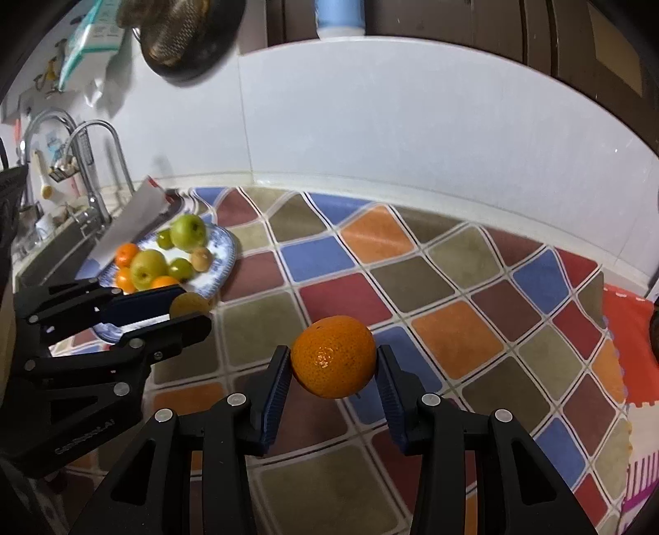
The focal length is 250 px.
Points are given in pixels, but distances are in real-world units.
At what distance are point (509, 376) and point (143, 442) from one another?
0.772ft

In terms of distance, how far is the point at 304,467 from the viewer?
129mm

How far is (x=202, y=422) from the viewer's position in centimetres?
6.7

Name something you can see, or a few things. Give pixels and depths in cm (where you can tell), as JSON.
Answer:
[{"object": "orange", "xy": [334, 356], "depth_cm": 9.9}, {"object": "tap", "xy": [89, 165]}]

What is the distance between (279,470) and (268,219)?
1.002 ft

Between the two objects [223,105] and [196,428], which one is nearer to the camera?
[196,428]

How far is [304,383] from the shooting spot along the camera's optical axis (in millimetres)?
105

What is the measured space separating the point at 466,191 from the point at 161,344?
12.68 inches

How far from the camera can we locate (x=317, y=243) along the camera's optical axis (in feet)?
0.990

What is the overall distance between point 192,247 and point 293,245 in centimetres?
13.1

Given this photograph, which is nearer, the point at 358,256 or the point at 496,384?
the point at 496,384

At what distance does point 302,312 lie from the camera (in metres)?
0.225

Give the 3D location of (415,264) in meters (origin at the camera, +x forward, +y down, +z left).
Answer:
(0.270, -0.021, -0.091)

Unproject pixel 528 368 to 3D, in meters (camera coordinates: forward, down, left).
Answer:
(0.166, 0.075, -0.172)

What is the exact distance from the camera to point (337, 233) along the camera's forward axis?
31.1 centimetres

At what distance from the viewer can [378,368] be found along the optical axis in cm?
10.3

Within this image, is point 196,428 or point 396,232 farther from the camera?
point 396,232

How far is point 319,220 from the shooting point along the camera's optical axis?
0.314 meters
